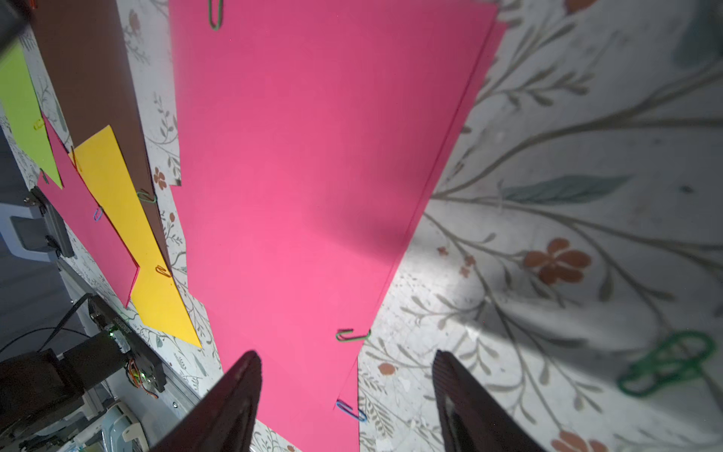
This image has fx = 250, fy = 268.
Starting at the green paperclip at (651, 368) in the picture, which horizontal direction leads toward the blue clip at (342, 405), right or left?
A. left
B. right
A.
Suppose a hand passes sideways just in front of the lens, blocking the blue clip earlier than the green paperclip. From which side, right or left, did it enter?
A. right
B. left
B.
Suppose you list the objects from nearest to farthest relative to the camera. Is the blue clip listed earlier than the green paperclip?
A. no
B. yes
A.
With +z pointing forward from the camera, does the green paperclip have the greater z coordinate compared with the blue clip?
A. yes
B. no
B.
